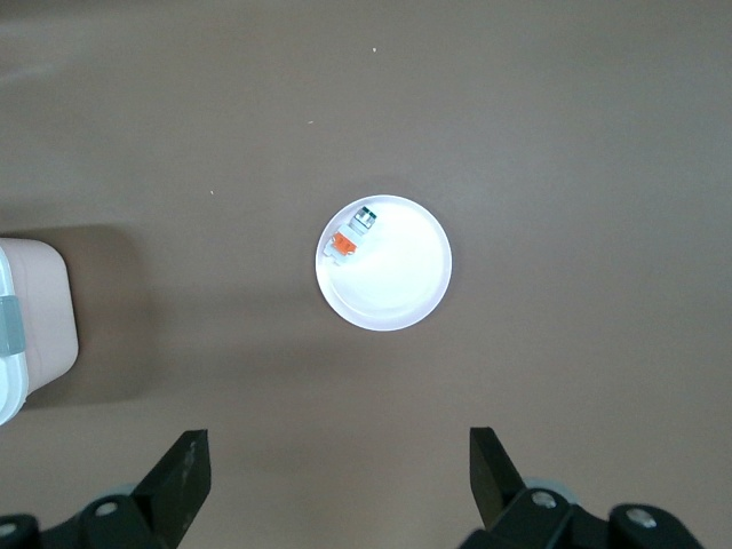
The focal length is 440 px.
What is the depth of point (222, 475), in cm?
65.0
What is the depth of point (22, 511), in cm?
66.1
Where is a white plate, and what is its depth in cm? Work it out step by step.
Location: (395, 280)
Edges: (335, 215), (432, 311)
Size in pixels = √((432 − 335)² + (311 − 215)²) = 136 px
Real size ≈ 18.5 cm
Distance = focal length × real size ÷ size in pixels = 440 × 18.5 ÷ 136 = 59.9 cm
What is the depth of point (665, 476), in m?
0.636
